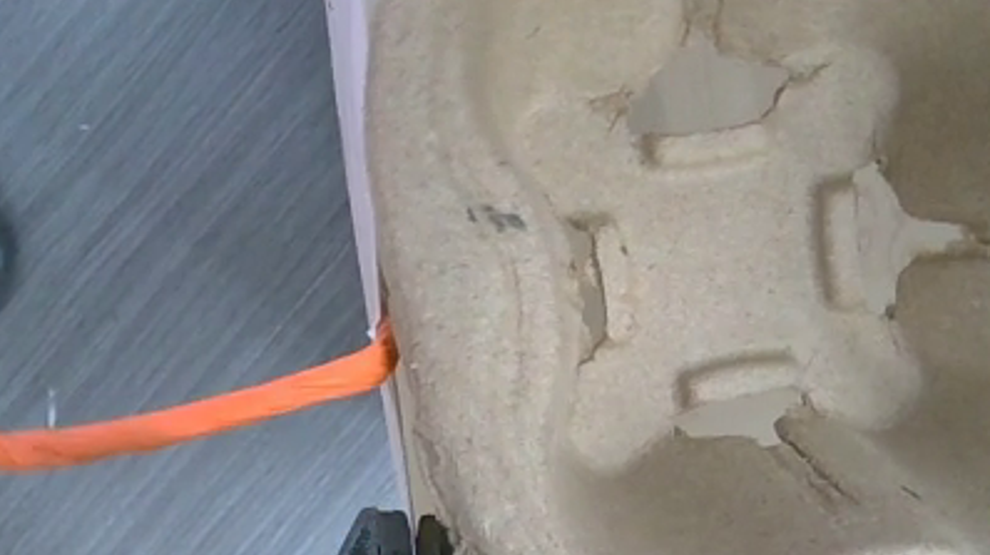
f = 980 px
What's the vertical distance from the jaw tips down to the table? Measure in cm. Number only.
24.1
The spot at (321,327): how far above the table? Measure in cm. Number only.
0.0
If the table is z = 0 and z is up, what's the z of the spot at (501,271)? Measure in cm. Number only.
27.8
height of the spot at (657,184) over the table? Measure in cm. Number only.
24.0
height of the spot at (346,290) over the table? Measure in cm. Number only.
0.0
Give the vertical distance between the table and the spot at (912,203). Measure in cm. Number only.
24.3
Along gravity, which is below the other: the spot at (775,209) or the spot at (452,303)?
spot at (775,209)
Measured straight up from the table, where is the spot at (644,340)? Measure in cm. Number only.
24.1
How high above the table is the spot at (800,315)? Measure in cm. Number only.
24.0
